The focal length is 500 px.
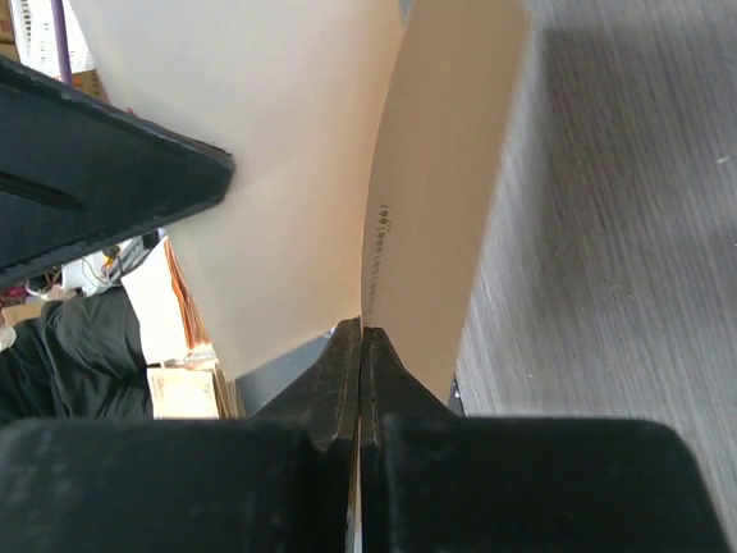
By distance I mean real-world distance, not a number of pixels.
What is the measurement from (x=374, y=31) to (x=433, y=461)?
131 mm

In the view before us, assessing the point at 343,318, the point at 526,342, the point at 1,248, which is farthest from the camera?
the point at 526,342

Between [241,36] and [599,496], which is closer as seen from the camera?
[599,496]

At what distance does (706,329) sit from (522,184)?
111mm

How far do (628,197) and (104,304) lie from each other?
897 mm

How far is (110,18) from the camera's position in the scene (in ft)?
0.370

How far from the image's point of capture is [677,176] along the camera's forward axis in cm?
21.1

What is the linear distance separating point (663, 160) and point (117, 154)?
212mm

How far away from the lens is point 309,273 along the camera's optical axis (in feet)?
0.476

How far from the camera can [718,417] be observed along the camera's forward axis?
213mm

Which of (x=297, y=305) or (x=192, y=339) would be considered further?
(x=192, y=339)

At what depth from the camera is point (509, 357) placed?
0.293 m

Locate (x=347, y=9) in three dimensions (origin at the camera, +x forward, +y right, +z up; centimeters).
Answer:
(13.1, -0.6, 7.0)

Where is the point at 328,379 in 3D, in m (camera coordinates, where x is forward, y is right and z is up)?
(0.099, -0.008, -0.020)

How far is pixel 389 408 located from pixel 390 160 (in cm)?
7.7

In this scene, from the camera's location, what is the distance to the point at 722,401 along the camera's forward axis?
21.1 centimetres

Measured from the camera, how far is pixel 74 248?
112 millimetres

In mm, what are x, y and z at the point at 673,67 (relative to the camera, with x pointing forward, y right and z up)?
(206, 127, 87)

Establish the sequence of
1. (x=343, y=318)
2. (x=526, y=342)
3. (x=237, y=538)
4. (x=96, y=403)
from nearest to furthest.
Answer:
(x=237, y=538) < (x=343, y=318) < (x=526, y=342) < (x=96, y=403)

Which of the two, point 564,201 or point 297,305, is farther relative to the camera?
point 564,201

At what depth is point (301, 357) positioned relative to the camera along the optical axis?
0.474 m

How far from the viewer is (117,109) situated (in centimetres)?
11.1

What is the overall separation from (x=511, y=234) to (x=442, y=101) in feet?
0.461
